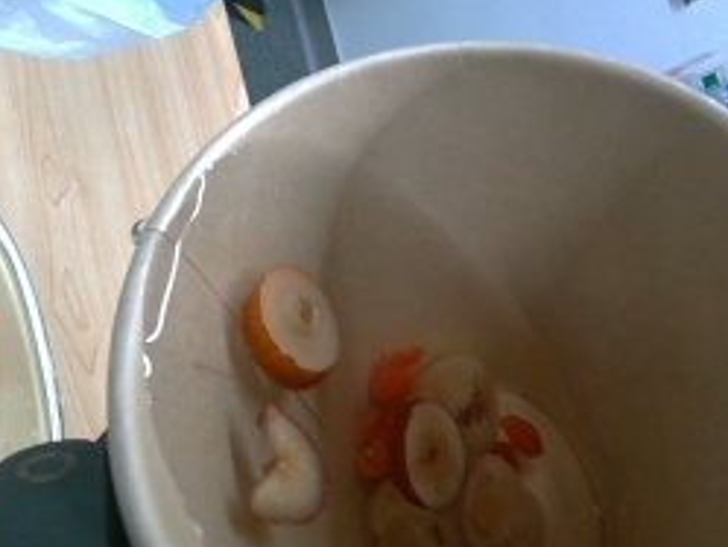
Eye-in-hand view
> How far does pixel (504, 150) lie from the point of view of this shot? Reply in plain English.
In camera coordinates, pixel (504, 150) has a depth of 9.7cm.
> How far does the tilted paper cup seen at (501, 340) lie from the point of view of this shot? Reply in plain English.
In camera coordinates, the tilted paper cup seen at (501, 340) has a depth of 12.8cm.
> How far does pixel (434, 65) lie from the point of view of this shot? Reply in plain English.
In camera coordinates, pixel (434, 65) has a depth of 8.9cm.
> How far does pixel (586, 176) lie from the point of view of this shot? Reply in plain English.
In camera coordinates, pixel (586, 176) has a depth of 9.5cm.
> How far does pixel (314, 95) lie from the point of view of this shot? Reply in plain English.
In camera coordinates, pixel (314, 95) has a depth of 8.6cm.
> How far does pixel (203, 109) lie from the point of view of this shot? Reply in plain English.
In camera coordinates, pixel (203, 109) has a depth of 49.7cm.
